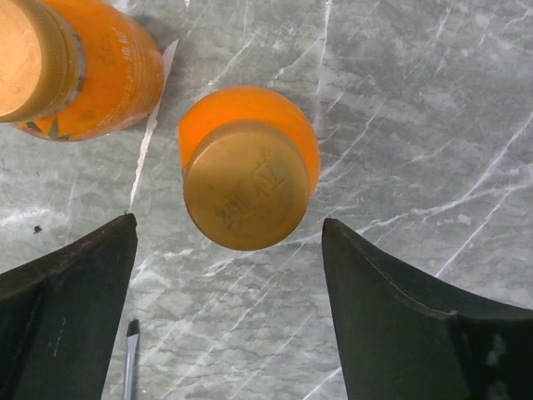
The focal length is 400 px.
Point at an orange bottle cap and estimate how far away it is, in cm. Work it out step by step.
Pixel: (247, 191)
Opposite edges: (201, 231), (291, 141)
Apparent size = sqrt((291 - 201)^2 + (231 - 141)^2) = 127 px
Actual size: about 3.9 cm
Distance from the camera = focal length * actual size / apparent size = 400 * 3.9 / 127 = 12.3 cm
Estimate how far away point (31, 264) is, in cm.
9.6
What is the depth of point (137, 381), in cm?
27.3
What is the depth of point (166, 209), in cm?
24.7
